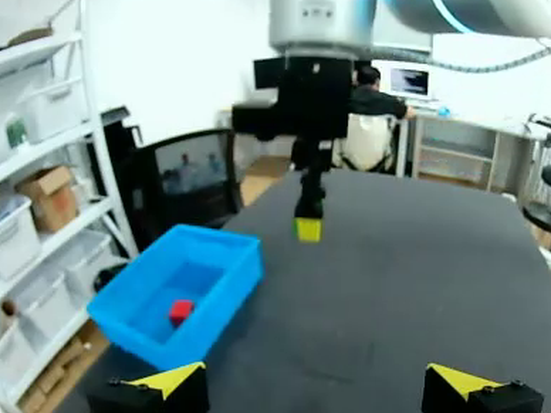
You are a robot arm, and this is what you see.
How far into the scene is the point at 520,148, counting from the camera? (in centimetres) Format: JSON
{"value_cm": 224}
Seen from the camera, which is farther off, the point at 148,239 or the point at 435,216? Format: JSON
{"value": "point at 148,239"}
Camera distance of the point at 220,107? (in centimetres) Format: JSON
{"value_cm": 280}
